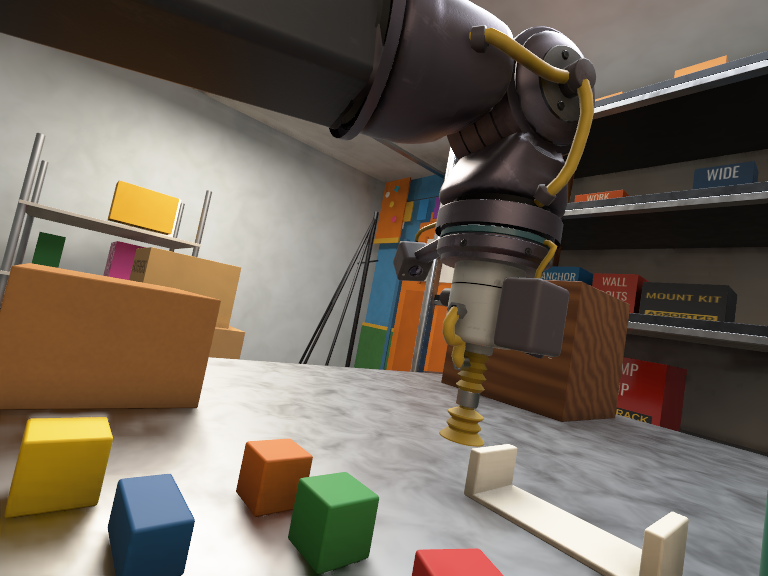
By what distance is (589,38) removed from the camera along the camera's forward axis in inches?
111.41

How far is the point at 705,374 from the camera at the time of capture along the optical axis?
75.78 inches

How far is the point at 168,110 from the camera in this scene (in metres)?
4.478

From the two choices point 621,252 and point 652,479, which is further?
point 621,252

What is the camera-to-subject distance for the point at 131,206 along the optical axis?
3173 mm

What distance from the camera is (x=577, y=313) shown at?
88.4 cm

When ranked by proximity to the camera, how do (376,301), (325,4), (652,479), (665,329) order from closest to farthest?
(325,4), (652,479), (665,329), (376,301)

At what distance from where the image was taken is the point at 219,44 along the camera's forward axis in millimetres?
143

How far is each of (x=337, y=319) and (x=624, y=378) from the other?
4832 mm

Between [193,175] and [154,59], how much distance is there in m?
5.203

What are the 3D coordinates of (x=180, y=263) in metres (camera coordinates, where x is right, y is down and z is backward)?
(-1.342, -0.162, -2.546)

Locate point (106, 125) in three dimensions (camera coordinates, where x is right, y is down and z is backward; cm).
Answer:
(-295.8, -173.2, -411.7)

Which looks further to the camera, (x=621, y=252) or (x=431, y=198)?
(x=431, y=198)

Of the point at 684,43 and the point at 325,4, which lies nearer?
the point at 325,4

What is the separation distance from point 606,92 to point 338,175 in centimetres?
373.9

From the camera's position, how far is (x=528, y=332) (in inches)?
7.12

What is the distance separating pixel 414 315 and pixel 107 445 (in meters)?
5.128

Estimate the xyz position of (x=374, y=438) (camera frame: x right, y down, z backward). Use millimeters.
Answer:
(-12, 195, -501)

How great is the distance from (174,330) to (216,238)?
15.944 ft

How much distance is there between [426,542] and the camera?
28.2 centimetres

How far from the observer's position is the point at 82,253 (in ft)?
13.287

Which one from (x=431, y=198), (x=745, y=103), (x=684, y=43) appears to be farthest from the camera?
(x=431, y=198)

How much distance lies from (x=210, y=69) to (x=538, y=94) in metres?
0.152
